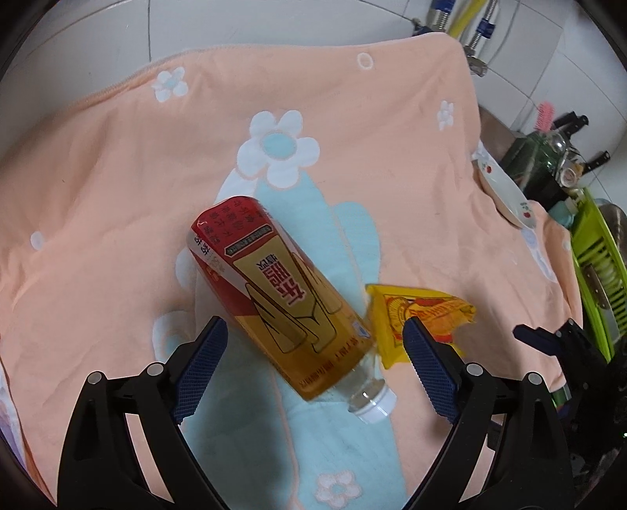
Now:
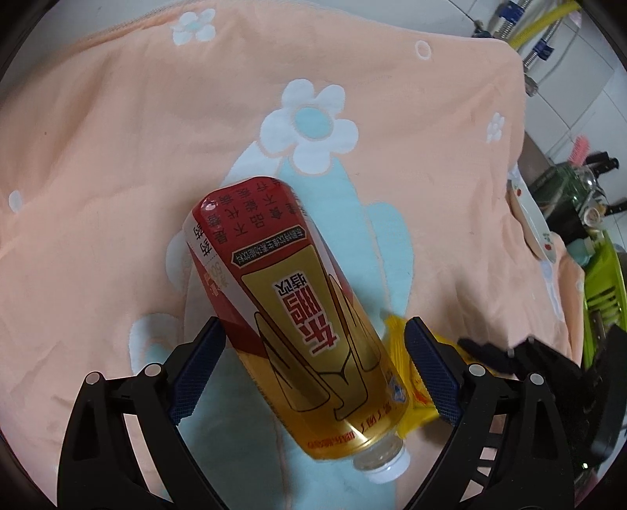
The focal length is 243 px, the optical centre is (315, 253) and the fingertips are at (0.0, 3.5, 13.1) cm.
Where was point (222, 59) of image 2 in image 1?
[197, 107]
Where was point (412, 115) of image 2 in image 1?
[364, 122]
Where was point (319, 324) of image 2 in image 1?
[290, 285]
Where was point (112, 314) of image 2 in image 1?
[135, 317]
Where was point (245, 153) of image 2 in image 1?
[228, 179]
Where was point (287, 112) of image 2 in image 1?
[256, 140]
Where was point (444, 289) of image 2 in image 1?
[412, 264]
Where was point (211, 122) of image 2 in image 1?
[197, 158]
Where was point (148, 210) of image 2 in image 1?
[157, 234]
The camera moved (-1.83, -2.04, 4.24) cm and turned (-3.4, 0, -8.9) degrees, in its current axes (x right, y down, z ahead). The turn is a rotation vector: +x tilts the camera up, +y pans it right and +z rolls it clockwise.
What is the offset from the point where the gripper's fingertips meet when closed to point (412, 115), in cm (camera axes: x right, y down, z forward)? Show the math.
Match in image 1: (364, 122)
Lens distortion: too large to triangulate
Estimated depth ≈ 22.2 cm
Right of the camera ≈ 10.8 cm
Down from the camera ≈ -15.2 cm
Offset = (right, down, depth) − fingertips = (10.8, -15.2, 22.2) − (0.0, 3.5, 13.1) = (10.8, -18.7, 9.1) cm
Between the fingers? no
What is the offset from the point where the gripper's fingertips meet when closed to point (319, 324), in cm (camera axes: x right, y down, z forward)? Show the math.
Match in image 1: (290, 285)
Lens distortion: small
With the camera's turn undone = (290, 285) rotated by (3.4, 0, 8.9) degrees = (287, 266)
Disparity in y = 266 − 324 = -58 px
Pixels from centre = 266 − 253 = 13 px
Depth = (focal length × move down − pixels from centre × move ahead) ÷ disparity = (243 × (-2.04) − 13 × 4.24) ÷ (-58) = (-495.72 − 55.12) ÷ (-58) = -550.84 ÷ (-58) = 9.5 cm
Right of the camera = (x − centre x) × depth ÷ focal length = (319 − 315) × 9.5 ÷ 243 = 0.2 cm
Down from the camera = (y − centre y) × depth ÷ focal length = (324 − 253) × 9.5 ÷ 243 = 2.8 cm
Offset = (right, down, depth) − fingertips = (0.2, 2.8, 9.5) − (0.0, 3.5, 13.1) = (0.2, -0.7, -3.6) cm
Between the fingers? maybe
